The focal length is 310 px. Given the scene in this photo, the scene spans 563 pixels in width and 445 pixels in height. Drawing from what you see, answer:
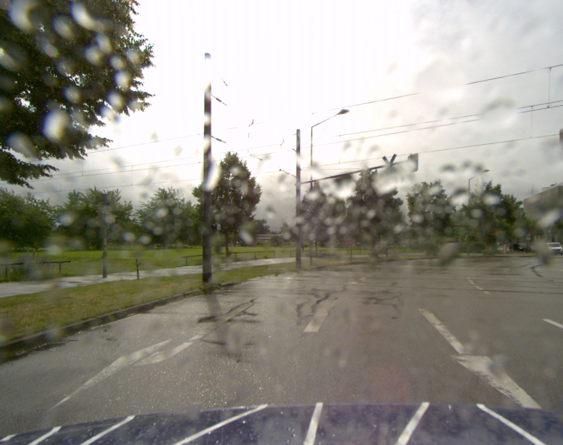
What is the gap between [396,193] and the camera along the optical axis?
28019mm

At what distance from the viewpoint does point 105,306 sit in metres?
8.41

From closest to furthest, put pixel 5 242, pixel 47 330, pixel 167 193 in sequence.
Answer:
pixel 47 330
pixel 5 242
pixel 167 193

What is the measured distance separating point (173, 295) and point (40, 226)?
154 feet

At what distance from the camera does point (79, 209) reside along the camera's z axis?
4784cm

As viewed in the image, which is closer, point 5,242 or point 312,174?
point 312,174

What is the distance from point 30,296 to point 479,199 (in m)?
44.3

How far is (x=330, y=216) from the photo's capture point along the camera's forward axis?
3794cm

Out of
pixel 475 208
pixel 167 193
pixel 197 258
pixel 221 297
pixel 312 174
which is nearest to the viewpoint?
pixel 221 297

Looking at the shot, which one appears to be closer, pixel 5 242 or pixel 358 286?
pixel 358 286

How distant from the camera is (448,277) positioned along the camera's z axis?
535 inches

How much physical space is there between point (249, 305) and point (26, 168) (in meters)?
5.72

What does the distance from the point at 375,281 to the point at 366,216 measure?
665 inches

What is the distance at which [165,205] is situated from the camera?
172ft

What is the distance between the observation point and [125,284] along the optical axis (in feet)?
42.4

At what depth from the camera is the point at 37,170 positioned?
759 cm

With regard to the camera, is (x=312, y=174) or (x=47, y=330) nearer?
(x=47, y=330)

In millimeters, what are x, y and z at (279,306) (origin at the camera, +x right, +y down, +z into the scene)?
(-5, 2245, 8339)

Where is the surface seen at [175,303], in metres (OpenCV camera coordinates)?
(-2.87, 2.28, 9.06)

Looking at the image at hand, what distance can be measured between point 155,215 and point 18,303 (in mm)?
43454

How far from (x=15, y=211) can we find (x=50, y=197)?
4602 millimetres

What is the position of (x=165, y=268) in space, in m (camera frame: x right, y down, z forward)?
(-7.68, 3.17, 22.32)

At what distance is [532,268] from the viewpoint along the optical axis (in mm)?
48290
